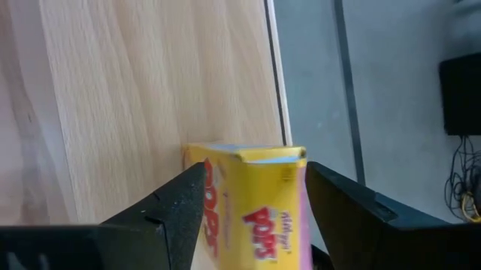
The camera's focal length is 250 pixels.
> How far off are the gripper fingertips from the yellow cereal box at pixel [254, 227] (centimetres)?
2.6
